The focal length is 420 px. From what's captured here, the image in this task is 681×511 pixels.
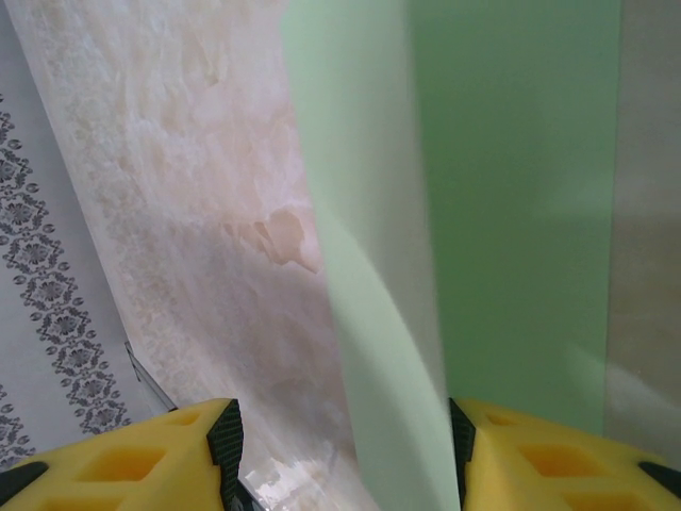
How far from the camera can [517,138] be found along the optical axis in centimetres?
9.3

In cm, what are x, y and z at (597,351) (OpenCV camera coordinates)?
(6.0, 2.1, 9.6)

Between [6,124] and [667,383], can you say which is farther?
[6,124]

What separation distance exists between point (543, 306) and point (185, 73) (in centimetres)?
19.2

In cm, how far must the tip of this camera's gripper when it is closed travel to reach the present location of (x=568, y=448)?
4.5

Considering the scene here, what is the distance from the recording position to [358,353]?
0.560 ft

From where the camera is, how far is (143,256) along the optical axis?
1.300 feet

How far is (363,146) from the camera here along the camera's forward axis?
12.9 cm

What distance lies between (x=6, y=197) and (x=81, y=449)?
65.2 centimetres

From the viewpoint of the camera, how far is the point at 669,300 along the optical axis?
0.082 m

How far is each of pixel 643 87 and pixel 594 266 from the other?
0.036 meters

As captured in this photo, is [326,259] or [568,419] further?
[326,259]

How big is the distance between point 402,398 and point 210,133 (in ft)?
0.499

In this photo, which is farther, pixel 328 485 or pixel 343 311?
pixel 328 485

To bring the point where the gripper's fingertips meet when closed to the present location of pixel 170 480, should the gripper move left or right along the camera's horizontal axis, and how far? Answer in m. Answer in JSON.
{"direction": "left", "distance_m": 0.025}

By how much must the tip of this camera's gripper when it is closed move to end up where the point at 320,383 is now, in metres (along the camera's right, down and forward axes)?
(-0.010, 0.026, 0.114)

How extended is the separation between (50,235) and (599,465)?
70.9 cm

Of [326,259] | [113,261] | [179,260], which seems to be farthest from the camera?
[113,261]

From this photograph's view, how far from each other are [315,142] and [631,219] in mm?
98

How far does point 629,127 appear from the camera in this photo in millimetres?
77

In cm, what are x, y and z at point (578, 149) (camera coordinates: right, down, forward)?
(4.9, -2.3, 8.5)

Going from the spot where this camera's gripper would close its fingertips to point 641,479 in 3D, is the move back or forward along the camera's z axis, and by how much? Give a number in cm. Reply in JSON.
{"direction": "back", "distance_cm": 3.5}

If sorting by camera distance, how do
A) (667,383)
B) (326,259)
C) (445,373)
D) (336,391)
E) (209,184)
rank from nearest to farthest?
(667,383), (445,373), (326,259), (336,391), (209,184)

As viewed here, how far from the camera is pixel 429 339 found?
0.135m

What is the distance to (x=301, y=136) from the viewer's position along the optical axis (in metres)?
0.151

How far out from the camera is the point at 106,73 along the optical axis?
296 mm

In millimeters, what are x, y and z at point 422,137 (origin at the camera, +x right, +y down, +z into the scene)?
(22, -33, 112)
